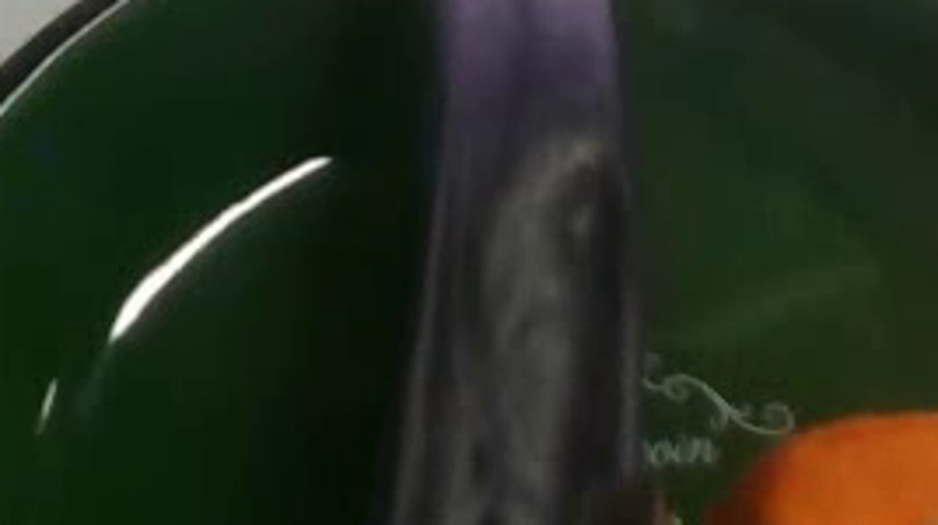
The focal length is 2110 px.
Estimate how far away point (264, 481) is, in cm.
32.4
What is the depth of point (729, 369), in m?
0.354
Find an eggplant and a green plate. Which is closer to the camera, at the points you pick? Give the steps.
Eggplant: at (516, 425), depth ≈ 29.2 cm
Green plate: at (113, 362), depth ≈ 32.8 cm
Depths: 29.2 < 32.8
Answer: eggplant
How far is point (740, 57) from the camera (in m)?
0.374
